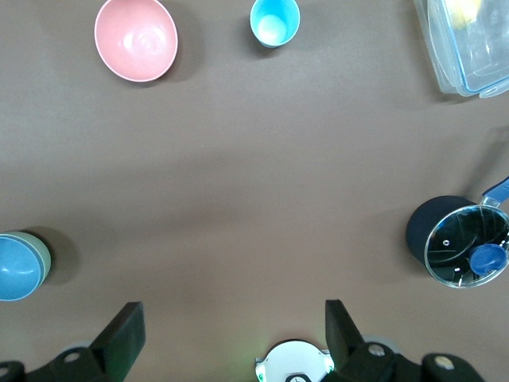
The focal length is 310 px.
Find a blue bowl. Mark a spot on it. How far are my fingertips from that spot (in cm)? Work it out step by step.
Where the fingertips would meet: pixel (236, 304), depth ≈ 16.4 cm
Blue bowl: pixel (16, 267), depth ≈ 62.4 cm
Forward = object depth - fingertip depth = 62.4 - 16.4 = 46.0 cm
Right of the fingertips ≈ -48.1 cm
Down from the fingertips ≈ 9.5 cm
Straight-line distance = √(forward² + right² + down²) = √(46.0² + (-48.1)² + 9.5²) = 67.2 cm
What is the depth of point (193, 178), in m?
0.618
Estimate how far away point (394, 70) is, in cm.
56.6
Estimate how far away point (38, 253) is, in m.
0.597
